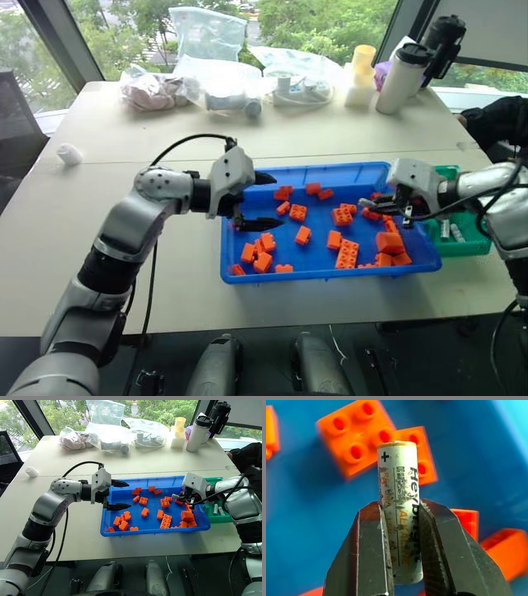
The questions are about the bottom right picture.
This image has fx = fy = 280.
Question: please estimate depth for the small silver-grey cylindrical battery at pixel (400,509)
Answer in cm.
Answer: approximately 9.4 cm

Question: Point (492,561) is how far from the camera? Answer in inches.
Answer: approximately 2.7 in

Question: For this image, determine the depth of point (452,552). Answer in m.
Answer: approximately 0.070 m

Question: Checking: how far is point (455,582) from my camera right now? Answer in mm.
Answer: approximately 63 mm

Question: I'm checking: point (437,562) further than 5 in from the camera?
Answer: no

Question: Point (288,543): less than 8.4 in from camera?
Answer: yes

